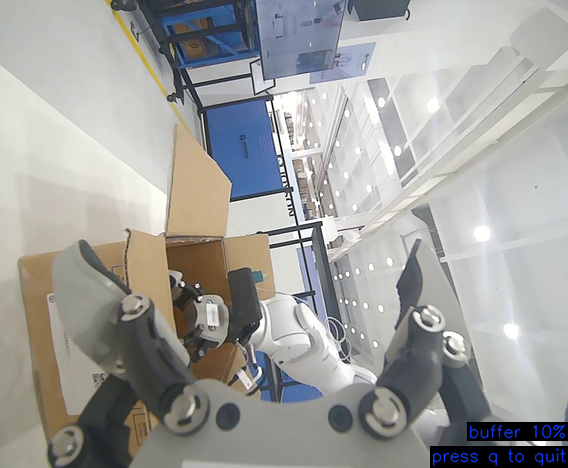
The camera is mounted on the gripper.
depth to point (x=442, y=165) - 438 centimeters
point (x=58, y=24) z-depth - 121 centimeters
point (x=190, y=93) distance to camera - 336 centimeters
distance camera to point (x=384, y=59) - 347 centimeters
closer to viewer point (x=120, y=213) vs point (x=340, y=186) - point (x=120, y=213)
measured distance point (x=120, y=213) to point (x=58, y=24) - 152 centimeters
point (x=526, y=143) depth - 400 centimeters
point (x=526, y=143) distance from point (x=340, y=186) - 329 centimeters
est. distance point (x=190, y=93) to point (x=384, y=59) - 265 centimeters
